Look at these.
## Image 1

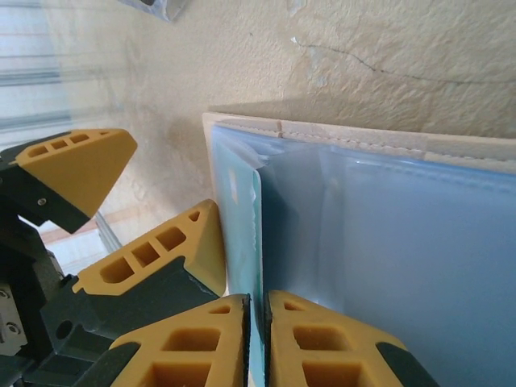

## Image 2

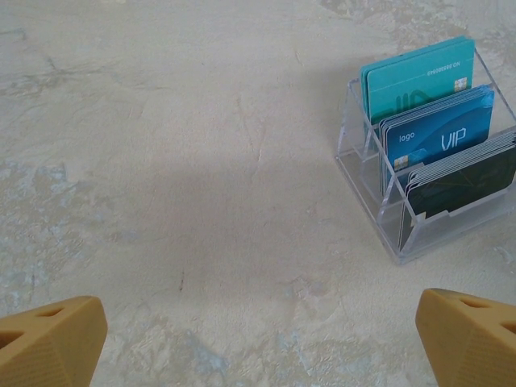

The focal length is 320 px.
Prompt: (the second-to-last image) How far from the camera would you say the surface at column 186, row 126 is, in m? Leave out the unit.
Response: 0.167

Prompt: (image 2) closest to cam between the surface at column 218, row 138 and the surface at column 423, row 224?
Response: surface at column 423, row 224

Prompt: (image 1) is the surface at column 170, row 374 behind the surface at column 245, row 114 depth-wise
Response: no

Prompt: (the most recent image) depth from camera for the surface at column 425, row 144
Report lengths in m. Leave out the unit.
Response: 0.208

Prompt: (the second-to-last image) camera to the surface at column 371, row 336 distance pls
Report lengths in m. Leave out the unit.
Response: 0.065

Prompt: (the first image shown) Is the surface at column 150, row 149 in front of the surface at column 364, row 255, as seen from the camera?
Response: no

